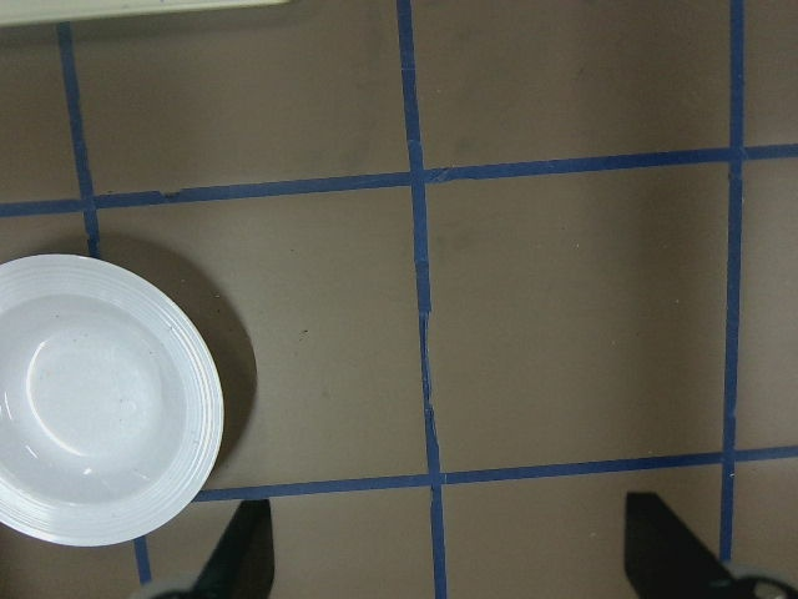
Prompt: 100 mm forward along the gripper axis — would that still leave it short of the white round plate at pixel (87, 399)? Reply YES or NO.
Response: YES

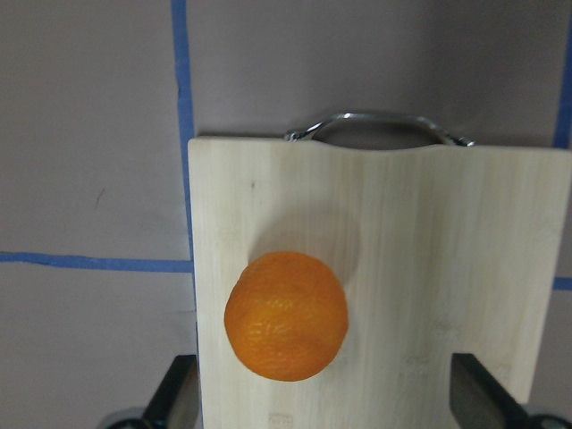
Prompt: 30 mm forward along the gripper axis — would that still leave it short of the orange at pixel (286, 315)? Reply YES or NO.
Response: YES

